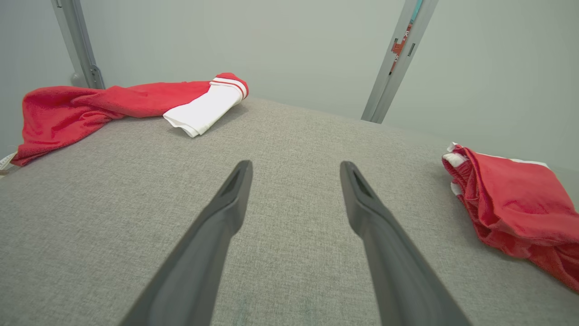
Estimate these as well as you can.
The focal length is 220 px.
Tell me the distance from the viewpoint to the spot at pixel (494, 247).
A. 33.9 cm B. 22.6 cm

B

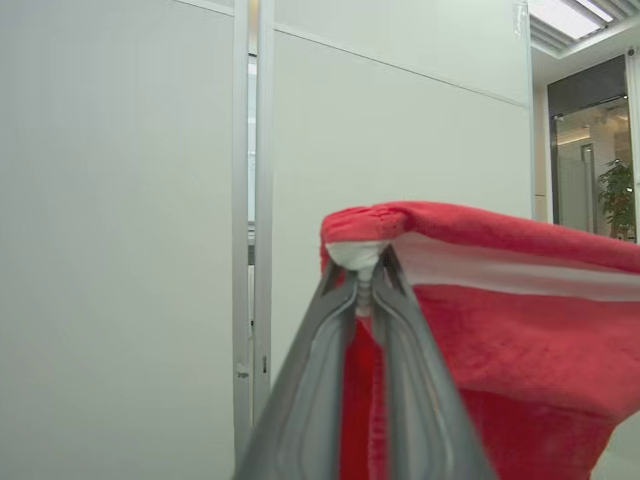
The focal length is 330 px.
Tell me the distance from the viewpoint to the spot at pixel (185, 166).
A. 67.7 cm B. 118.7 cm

A

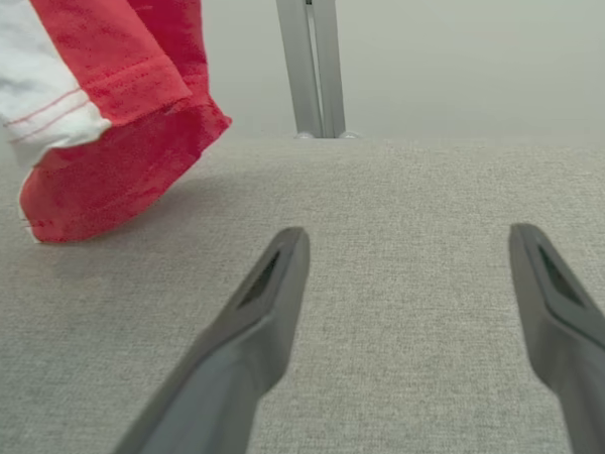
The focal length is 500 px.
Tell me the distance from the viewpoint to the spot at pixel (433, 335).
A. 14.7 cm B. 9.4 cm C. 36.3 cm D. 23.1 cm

D

